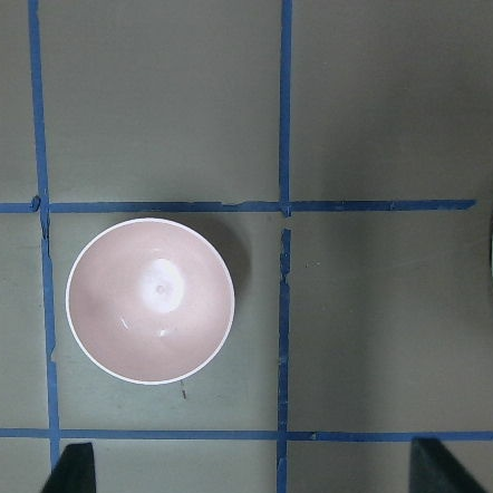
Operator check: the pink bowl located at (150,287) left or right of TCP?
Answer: I'd say left.
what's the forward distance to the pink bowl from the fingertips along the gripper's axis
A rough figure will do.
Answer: The pink bowl is 36 cm ahead.
